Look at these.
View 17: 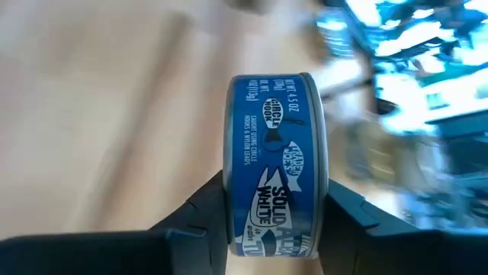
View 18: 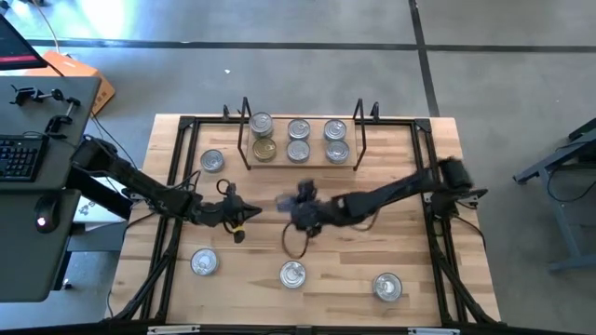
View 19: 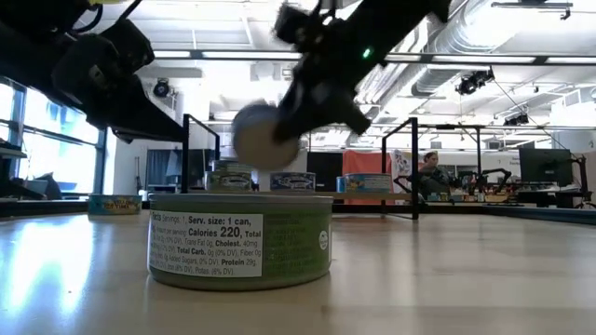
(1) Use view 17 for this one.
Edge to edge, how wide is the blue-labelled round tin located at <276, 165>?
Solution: 35mm
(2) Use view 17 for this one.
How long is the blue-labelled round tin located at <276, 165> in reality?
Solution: 68mm
